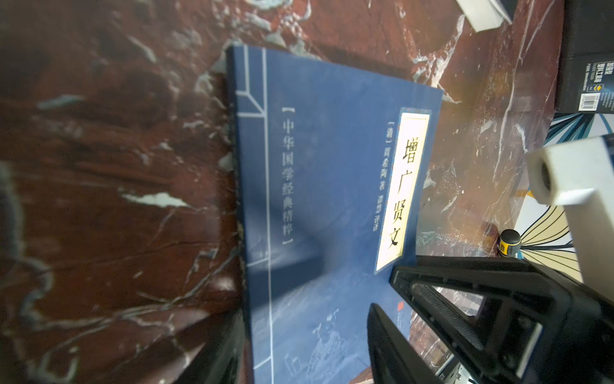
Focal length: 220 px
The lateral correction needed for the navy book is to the right.
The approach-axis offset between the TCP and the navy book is 1.1in.
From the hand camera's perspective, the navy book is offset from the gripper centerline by 2.7in up.
